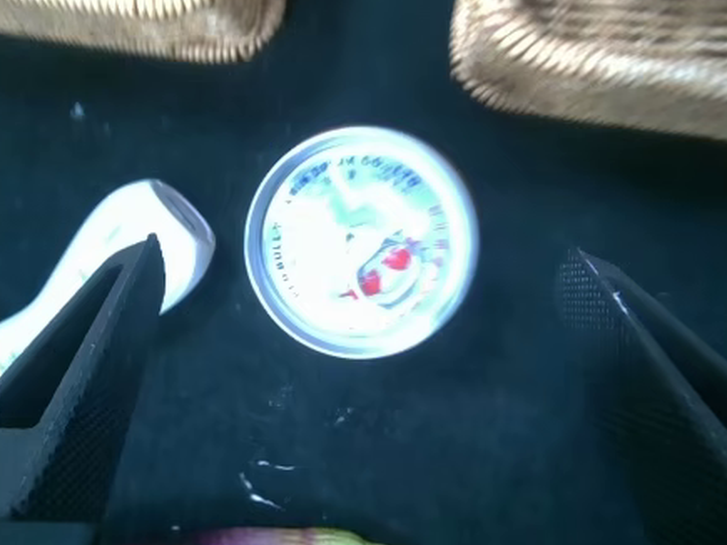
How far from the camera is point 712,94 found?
0.151m

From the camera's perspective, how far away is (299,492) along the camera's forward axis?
24.5 centimetres

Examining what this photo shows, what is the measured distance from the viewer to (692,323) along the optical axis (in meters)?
0.225

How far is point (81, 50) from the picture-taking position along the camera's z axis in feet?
0.759

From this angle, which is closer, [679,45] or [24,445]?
[24,445]

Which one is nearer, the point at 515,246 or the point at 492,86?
the point at 492,86

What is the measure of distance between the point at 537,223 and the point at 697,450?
15.3 centimetres

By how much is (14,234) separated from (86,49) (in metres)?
0.091

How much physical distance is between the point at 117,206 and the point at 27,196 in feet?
0.240

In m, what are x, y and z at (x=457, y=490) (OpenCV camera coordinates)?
(0.041, 0.096, 0.241)

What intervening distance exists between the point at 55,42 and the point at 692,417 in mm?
267

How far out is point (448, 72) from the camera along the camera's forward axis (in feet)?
0.722

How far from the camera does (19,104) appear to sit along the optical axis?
0.236m

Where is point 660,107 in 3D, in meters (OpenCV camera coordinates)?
(0.092, -0.051, 0.177)

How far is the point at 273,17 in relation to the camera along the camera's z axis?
0.708ft

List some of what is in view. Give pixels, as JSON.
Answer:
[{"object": "short gold can", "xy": [361, 239]}]

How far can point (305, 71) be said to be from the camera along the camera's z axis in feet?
0.736

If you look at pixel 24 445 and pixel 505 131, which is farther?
pixel 505 131
